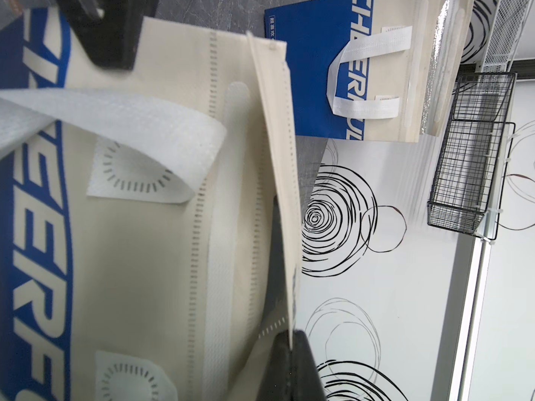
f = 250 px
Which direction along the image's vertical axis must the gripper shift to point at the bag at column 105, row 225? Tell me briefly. Needs to go up.
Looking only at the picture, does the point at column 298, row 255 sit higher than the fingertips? Yes.
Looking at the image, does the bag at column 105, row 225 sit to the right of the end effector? No.
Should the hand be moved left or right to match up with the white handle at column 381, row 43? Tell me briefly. Right, as far as I can tell.
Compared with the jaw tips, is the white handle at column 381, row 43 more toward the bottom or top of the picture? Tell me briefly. The white handle at column 381, row 43 is closer to the top edge than the jaw tips.
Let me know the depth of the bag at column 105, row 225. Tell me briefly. 9.9 cm or so.
